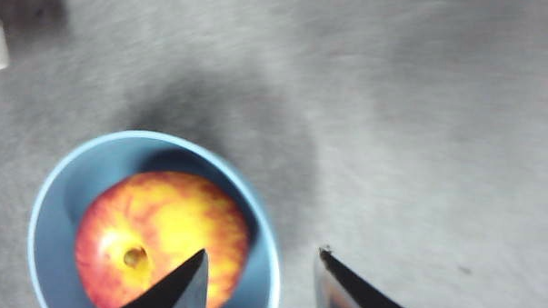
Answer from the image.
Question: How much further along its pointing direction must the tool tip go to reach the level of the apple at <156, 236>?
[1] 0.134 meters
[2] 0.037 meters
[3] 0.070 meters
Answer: 2

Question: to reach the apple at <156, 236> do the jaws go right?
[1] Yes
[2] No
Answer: 2

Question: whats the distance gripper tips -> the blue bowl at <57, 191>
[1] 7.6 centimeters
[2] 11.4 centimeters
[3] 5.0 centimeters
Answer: 2

